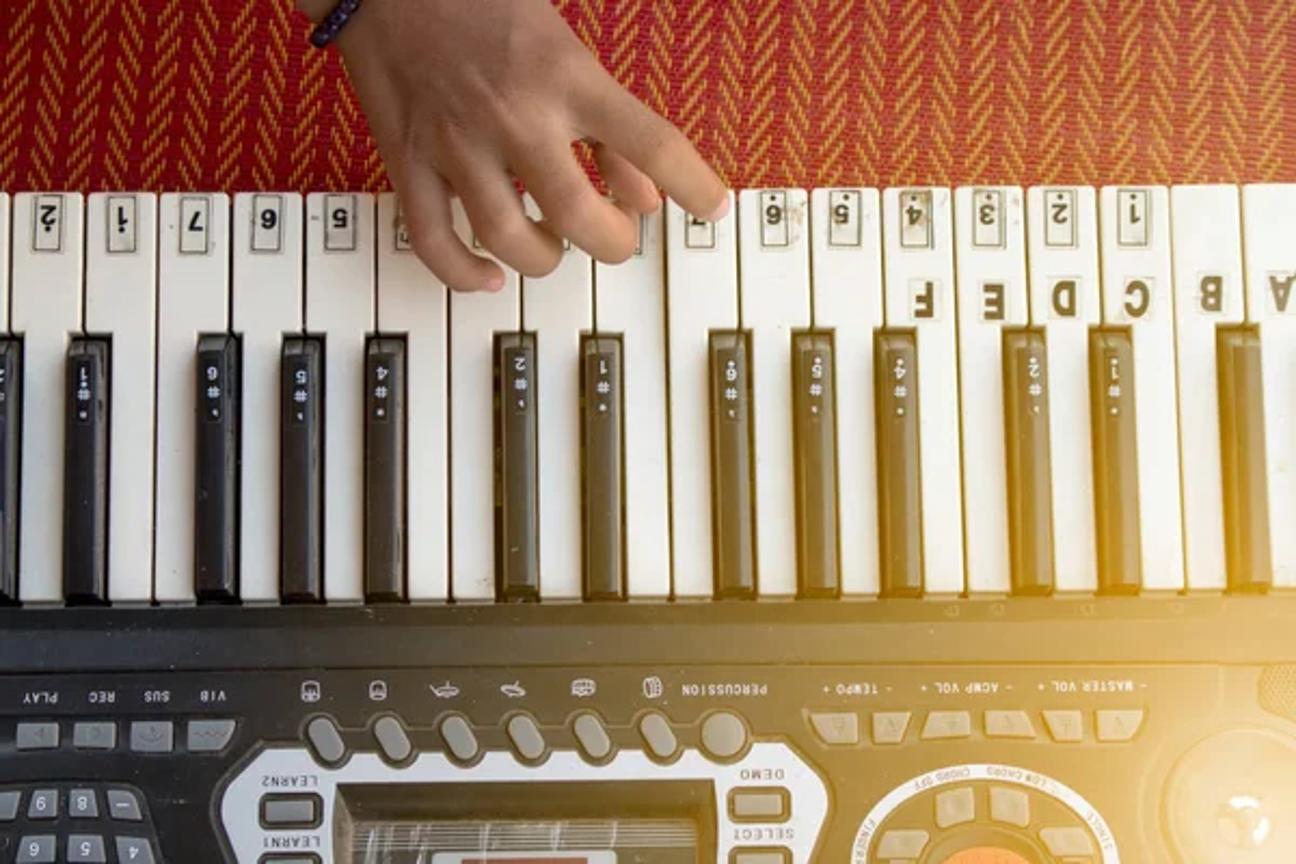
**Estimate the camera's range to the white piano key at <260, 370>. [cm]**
65.5 centimetres

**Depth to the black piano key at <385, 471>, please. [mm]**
648 millimetres

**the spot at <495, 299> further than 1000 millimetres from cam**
No

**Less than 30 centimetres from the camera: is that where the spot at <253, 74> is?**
No

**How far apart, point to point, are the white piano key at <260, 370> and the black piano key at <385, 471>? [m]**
0.052 metres

